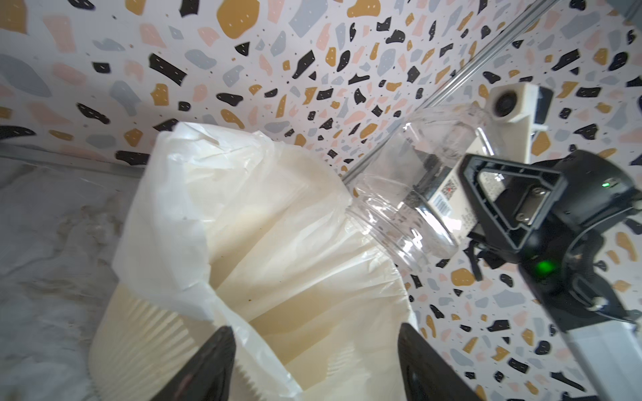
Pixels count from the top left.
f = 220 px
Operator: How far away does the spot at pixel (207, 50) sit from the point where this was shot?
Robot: 13.7 inches
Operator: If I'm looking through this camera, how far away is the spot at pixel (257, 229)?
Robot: 12.8 inches
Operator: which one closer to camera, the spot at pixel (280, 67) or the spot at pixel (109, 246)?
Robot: The spot at pixel (109, 246)
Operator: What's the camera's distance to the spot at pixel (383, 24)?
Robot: 18.1 inches
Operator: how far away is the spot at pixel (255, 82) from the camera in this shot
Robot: 17.0 inches
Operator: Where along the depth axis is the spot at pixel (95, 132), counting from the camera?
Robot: 14.2 inches
